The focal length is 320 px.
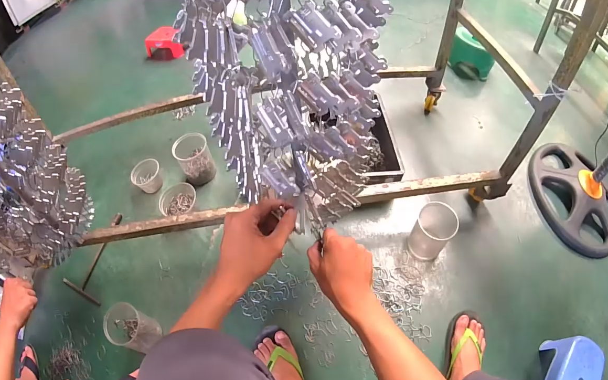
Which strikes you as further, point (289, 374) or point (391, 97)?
point (391, 97)

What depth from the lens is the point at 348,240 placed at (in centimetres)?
46.5

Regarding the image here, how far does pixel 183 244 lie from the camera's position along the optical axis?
2.800 feet

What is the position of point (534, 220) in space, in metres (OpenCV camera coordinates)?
(0.736, 0.079, 0.837)

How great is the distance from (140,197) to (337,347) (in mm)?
763

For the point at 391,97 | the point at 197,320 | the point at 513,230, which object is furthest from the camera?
the point at 391,97

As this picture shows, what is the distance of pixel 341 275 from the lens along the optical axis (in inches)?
17.40

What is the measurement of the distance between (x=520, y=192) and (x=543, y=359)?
548mm

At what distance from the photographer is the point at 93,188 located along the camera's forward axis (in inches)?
39.32

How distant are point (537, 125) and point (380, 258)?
51.7cm

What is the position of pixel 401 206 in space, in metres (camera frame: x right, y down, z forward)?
(0.286, 0.045, 0.917)

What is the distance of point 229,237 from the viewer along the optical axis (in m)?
0.40

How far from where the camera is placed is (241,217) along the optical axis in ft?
1.32

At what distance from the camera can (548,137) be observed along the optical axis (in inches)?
39.90

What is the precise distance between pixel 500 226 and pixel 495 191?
128 millimetres

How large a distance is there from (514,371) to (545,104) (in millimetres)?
650

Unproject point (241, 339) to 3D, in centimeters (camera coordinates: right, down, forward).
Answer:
(-14.7, 34.3, 68.2)

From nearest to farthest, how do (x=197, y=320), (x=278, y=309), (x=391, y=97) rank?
(x=197, y=320) → (x=278, y=309) → (x=391, y=97)

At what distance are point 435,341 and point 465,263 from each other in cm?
23.1

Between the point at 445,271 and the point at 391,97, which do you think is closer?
the point at 445,271

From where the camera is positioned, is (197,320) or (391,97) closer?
(197,320)

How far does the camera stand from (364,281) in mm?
438

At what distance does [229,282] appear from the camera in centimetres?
38.8
